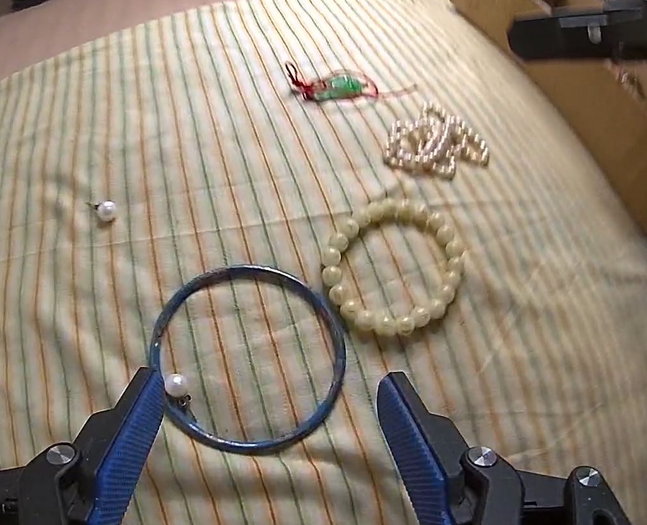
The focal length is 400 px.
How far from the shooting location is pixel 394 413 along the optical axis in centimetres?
10.1

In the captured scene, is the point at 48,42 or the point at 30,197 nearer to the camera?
the point at 30,197

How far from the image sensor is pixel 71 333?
127 millimetres

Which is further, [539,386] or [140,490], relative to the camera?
[539,386]

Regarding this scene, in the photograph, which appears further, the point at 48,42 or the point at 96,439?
the point at 48,42

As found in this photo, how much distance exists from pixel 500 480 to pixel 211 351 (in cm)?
10.3

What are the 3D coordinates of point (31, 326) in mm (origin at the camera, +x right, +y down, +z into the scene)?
(-115, 25, 125)

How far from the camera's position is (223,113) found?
0.613 feet

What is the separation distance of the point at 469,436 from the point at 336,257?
0.087m

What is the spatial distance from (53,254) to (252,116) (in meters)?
0.115

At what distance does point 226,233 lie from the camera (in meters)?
0.155

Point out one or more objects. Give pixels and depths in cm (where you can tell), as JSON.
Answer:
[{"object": "pearl earring", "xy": [176, 383], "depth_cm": 12.6}, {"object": "pale bead bracelet", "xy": [395, 277]}, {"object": "thin blue bangle", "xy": [247, 359]}]

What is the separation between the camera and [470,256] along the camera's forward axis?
166 mm

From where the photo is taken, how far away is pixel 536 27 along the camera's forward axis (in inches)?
4.48

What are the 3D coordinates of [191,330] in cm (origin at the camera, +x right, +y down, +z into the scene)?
(-4.7, 2.5, 13.6)

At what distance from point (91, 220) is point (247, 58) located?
0.434 feet

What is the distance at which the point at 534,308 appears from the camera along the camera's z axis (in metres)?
0.159

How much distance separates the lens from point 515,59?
249 mm
